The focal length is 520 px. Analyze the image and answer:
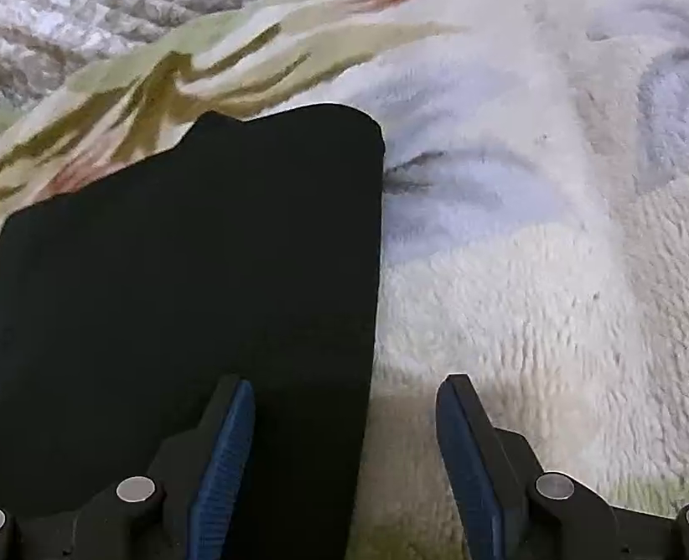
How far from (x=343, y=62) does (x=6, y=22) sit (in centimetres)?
49.8

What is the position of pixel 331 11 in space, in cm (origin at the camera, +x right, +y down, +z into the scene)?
(-0.9, -18.2, 31.8)

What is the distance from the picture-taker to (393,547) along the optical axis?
111mm

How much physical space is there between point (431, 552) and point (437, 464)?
0.074 ft

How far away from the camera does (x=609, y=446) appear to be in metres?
0.108

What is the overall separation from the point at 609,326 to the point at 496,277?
0.120 ft

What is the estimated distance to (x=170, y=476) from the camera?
0.274 ft

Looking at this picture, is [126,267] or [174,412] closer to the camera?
[174,412]

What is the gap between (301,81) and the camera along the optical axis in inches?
10.79

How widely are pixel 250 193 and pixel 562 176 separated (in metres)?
0.112

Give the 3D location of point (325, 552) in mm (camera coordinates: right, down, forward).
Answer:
(-4, 66, 113)

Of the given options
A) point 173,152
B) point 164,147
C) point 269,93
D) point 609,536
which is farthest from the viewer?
point 164,147

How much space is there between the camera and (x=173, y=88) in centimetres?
38.1

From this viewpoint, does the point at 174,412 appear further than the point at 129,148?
No

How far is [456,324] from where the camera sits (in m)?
0.142

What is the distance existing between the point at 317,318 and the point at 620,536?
10.2 centimetres

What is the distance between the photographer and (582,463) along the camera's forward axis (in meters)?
0.108

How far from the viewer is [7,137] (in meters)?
0.417

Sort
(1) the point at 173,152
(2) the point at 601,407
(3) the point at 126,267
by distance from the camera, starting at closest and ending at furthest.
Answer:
(2) the point at 601,407 < (3) the point at 126,267 < (1) the point at 173,152

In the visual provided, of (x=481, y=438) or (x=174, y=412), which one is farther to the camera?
(x=174, y=412)

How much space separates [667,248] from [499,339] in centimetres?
5.5

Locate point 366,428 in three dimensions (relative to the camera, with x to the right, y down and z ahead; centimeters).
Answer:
(0.6, 3.9, 13.3)

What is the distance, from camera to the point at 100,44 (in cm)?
49.3
